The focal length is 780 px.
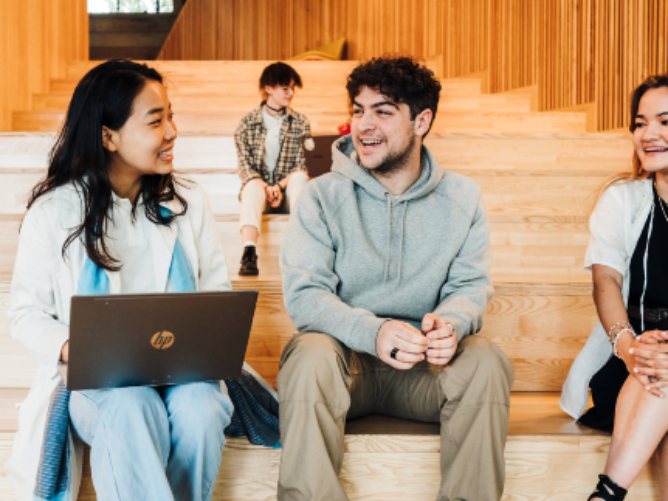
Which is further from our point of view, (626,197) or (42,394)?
(626,197)

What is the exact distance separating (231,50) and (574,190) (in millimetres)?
6663

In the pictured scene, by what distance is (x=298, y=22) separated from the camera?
28.1ft

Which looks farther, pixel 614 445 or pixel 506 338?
pixel 506 338

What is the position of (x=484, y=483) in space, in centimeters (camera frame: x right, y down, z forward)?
(26, 40, 134)

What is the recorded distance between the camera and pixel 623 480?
4.48 feet

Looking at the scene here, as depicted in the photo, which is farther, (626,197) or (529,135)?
(529,135)

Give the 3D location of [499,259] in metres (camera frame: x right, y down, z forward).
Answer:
(0.51, 0.03, 2.38)

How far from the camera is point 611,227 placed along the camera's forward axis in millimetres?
1566

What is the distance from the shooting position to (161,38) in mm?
10074

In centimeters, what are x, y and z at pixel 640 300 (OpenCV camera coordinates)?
(61, 10, 154)

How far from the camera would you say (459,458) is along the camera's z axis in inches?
53.2

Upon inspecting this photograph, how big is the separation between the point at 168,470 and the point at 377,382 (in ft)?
1.46

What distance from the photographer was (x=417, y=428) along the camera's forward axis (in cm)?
153

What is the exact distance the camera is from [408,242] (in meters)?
1.57

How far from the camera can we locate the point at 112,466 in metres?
1.21

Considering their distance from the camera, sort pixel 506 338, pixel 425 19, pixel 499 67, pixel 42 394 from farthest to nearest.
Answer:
1. pixel 425 19
2. pixel 499 67
3. pixel 506 338
4. pixel 42 394

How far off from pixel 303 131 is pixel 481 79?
8.63 ft

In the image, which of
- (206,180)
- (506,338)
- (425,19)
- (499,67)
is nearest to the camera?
(506,338)

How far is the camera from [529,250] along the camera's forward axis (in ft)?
7.76

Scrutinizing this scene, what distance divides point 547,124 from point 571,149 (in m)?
1.06

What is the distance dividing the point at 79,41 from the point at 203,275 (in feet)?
15.8

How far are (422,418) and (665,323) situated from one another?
1.67 feet
